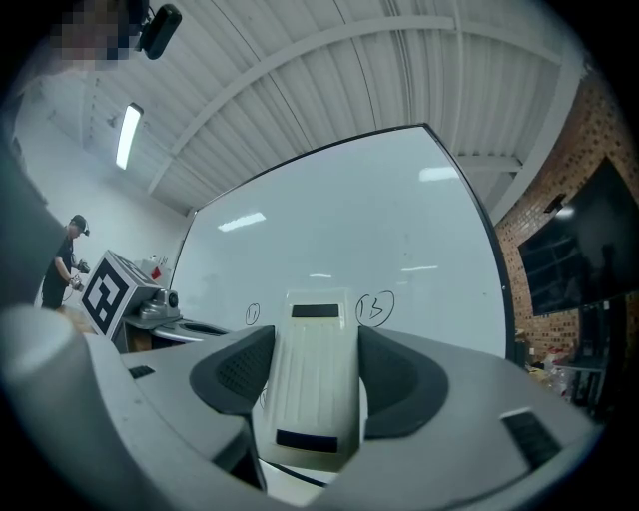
- How do the point at (202, 160) and the cream ribbed plastic eraser at (317, 384) compare, which is closer to the camera? Reply in plain English.
- The nearer to the camera, of the point at (202, 160) and the cream ribbed plastic eraser at (317, 384), is the cream ribbed plastic eraser at (317, 384).
- Is the point at (260, 377) out past 200 millimetres from the camera?
- no
- what's the real distance the cream ribbed plastic eraser at (317, 384) to the point at (378, 265)
(in millimeters) No need to be exact. Reply in plain English.
- The cream ribbed plastic eraser at (317, 384) and the point at (378, 265) sit about 209 millimetres from each other.
- which is deeper the point at (194, 239) or the point at (340, 299)
Reply in plain English.
- For the point at (194, 239) versus the point at (340, 299), the deeper object is the point at (194, 239).
- what is distance of the point at (378, 265) to the camera
(in millimeters) No need to be exact. Reply in plain English.
- The depth of the point at (378, 265) is 245 millimetres.
